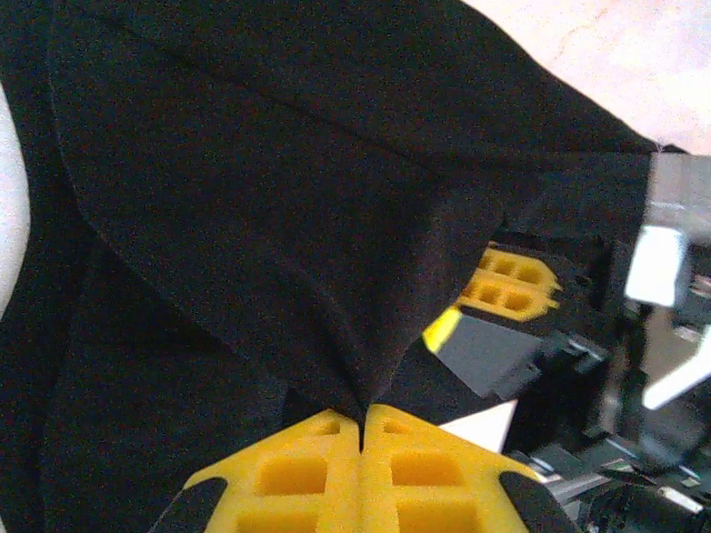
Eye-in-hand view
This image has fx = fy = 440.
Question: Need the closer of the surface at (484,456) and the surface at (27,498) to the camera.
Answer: surface at (484,456)

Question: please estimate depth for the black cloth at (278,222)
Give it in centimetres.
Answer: 19.1

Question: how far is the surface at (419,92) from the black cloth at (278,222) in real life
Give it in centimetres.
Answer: 11.4

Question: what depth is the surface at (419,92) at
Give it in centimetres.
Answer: 24.0

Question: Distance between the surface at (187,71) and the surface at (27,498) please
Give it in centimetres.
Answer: 17.3

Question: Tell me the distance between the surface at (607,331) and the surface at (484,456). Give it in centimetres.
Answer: 13.1

